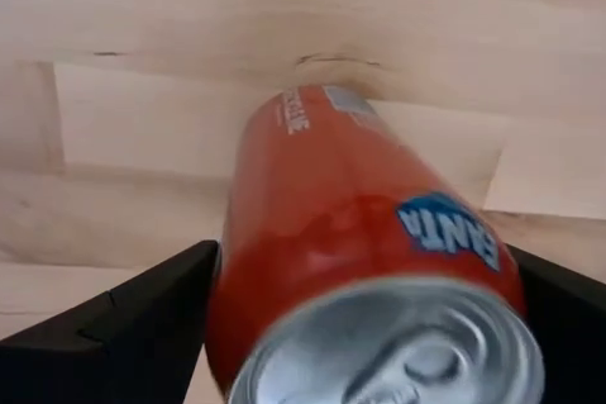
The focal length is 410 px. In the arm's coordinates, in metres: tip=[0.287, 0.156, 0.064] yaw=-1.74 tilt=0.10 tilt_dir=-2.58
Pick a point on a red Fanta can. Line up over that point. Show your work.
Red Fanta can: pixel (353, 218)
Where the gripper would land: (352, 254)
Offset right in the image ≈ -0.006 m
Offset up in the image ≈ 0.028 m
Image right, in the arm's axes = (cos(yaw), sin(yaw)) = (cos(-1.74), sin(-1.74)) = (-0.168, -0.986)
Image up, in the arm's axes = (-sin(yaw), cos(yaw)) = (0.986, -0.168)
Move = offset right × image right + offset up × image up = -0.006 × (-0.168, -0.986) + 0.028 × (0.986, -0.168) = (0.029, 0.001) m
New position = tip + move = (0.287, 0.156) + (0.029, 0.001) = (0.316, 0.157) m
Distance to move = √(0.029² + 0.001²) = 0.029 m
Lined up to begin with (within 0.02 m)? 0.029 ≥ 0.02, so no
